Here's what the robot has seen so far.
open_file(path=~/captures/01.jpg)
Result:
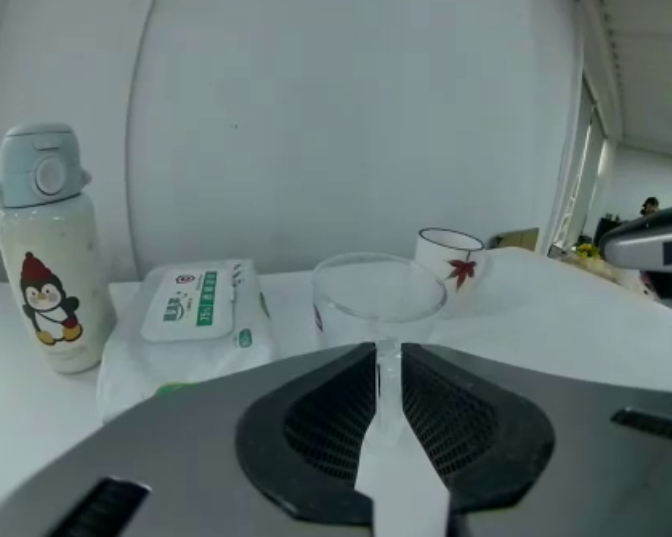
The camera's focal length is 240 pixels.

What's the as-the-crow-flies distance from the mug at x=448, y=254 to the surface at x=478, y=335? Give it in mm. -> 106 mm.
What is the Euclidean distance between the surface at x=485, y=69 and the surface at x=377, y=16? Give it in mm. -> 401 mm.
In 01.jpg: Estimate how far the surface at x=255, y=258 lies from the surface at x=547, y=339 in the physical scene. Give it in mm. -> 470 mm.
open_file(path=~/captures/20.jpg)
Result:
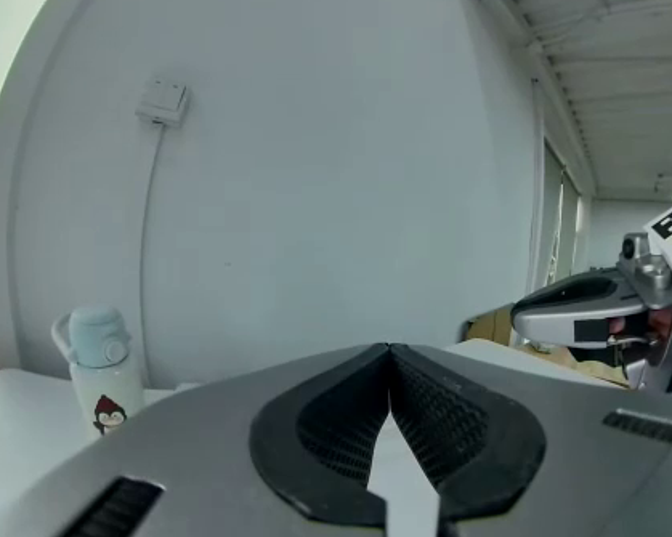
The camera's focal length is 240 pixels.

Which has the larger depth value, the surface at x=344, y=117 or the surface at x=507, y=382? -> The surface at x=344, y=117.
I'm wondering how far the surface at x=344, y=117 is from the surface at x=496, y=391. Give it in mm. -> 625 mm.
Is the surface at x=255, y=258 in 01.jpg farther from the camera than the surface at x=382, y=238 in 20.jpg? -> No.
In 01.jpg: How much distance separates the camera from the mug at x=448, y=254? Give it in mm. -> 225 mm.
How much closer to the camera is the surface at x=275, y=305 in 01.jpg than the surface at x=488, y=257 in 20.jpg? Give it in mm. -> 699 mm.
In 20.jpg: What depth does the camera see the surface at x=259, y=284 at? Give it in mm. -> 523 mm.
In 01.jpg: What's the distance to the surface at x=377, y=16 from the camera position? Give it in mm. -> 320 mm.
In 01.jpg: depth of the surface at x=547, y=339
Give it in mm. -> 227 mm.
